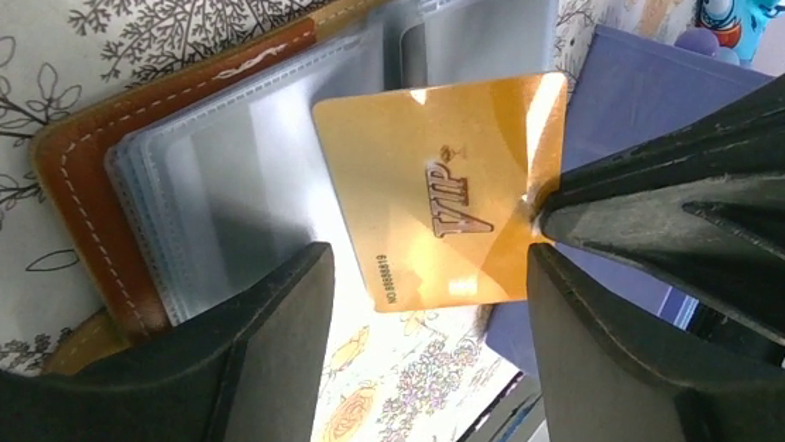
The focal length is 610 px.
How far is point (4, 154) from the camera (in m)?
0.092
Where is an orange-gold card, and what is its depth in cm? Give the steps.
Position in the image: (444, 153)
Edge pixels: (342, 209), (556, 183)
Apparent size = √((556 − 342)² + (209 − 183)²) = 216 px
Actual size ≈ 5.3 cm
Distance from the camera = focal length × actual size ÷ apparent size = 610 × 5.3 ÷ 216 = 15.0 cm
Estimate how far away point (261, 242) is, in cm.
13.1
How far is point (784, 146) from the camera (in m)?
0.133
